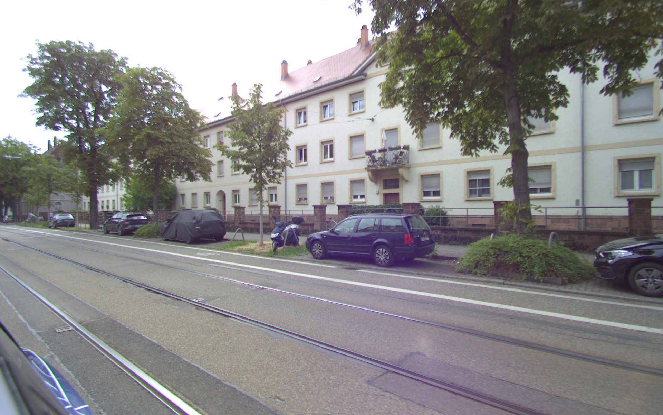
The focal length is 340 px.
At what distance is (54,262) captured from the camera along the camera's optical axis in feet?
35.4

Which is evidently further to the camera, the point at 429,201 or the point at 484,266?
the point at 429,201

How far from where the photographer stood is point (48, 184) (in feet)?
135

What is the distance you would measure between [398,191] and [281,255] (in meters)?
11.1

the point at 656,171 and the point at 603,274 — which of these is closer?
the point at 603,274

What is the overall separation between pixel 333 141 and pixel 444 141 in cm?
834

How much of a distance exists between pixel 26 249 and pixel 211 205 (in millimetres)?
20940

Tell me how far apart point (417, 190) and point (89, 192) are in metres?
26.3

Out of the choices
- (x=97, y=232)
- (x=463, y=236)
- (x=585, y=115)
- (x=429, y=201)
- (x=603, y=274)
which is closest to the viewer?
(x=603, y=274)

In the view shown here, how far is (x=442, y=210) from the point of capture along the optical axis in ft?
55.7

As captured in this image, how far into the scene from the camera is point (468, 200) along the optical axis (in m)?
18.8

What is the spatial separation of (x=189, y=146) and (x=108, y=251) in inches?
407

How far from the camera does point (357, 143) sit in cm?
2390

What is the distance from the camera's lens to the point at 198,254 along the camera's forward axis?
13405 millimetres

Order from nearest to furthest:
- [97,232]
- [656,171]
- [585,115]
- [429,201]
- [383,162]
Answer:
1. [656,171]
2. [585,115]
3. [429,201]
4. [383,162]
5. [97,232]

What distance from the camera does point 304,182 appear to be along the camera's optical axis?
27.1 metres

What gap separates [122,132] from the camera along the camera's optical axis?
22.5 m

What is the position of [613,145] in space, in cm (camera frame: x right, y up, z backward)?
(1229, 254, -1475)

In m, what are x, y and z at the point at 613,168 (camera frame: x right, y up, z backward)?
(12.30, 1.59, -14.75)

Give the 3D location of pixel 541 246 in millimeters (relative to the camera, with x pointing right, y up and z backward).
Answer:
(4848, -881, -7766)

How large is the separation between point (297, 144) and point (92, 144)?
1706 cm

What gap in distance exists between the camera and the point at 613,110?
14.8 m

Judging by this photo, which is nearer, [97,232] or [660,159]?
[660,159]
